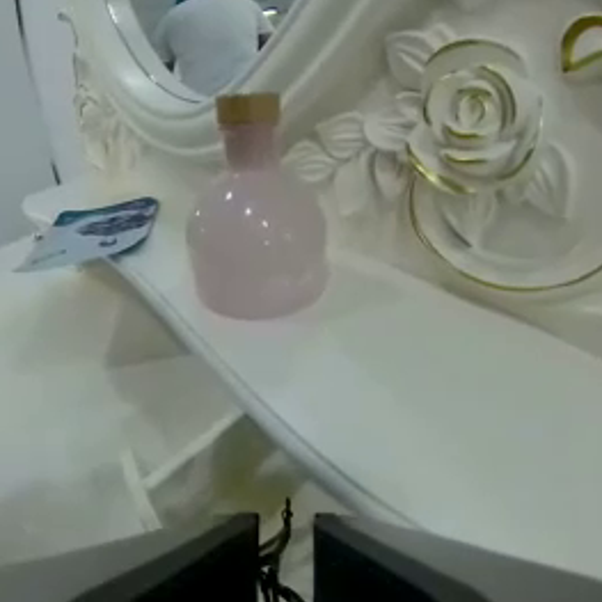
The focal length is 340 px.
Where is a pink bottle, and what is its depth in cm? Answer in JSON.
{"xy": [257, 232], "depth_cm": 16.0}
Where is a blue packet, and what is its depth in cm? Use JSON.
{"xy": [85, 232], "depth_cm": 28.2}
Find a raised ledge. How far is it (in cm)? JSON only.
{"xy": [472, 399], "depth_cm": 13.7}
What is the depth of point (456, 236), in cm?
16.9
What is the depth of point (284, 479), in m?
0.193
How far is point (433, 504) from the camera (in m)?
0.104
